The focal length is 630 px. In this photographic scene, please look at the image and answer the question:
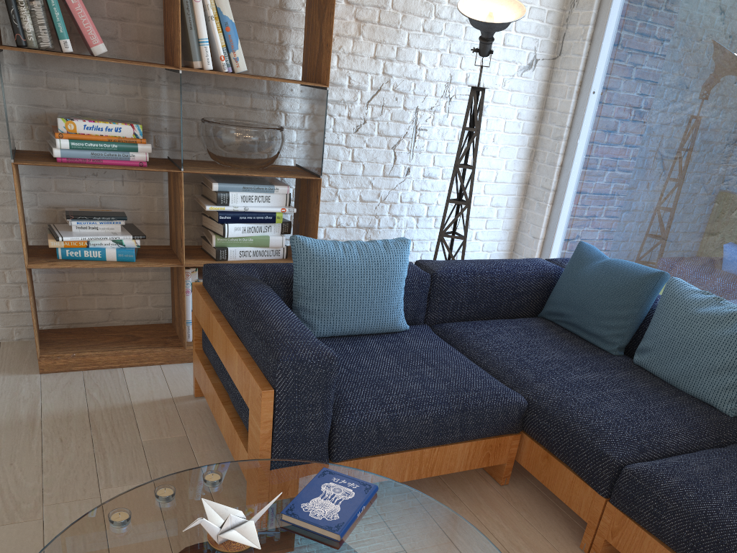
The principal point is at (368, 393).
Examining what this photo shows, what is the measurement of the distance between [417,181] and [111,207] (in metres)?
1.71

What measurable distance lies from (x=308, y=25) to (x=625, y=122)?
1775 mm

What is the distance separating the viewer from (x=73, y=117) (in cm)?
265

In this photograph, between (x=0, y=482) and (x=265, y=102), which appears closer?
(x=0, y=482)

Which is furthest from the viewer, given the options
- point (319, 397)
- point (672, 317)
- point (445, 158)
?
point (445, 158)

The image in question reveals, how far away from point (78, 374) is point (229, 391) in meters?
1.08

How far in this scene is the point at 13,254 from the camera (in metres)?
3.00

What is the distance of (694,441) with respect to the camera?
7.16 ft

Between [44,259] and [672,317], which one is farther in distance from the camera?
[44,259]

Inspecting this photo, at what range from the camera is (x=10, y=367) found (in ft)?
9.57

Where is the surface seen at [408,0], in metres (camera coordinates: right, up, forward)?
(0.21, 2.03, 3.23)

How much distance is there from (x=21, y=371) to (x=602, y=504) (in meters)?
2.56

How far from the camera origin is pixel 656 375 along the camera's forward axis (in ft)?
8.48

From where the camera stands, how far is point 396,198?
371cm

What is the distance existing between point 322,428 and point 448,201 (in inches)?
78.1

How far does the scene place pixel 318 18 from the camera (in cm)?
287

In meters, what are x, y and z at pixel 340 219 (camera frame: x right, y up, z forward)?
(-0.16, 1.00, 3.62)

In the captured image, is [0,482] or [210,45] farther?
[210,45]

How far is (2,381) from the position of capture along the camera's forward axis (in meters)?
2.79

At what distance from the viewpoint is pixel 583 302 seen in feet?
9.44

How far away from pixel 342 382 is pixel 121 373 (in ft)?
4.39

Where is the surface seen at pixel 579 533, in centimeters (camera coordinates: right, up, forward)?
(76, -51, 228)

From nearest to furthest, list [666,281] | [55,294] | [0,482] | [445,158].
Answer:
1. [0,482]
2. [666,281]
3. [55,294]
4. [445,158]
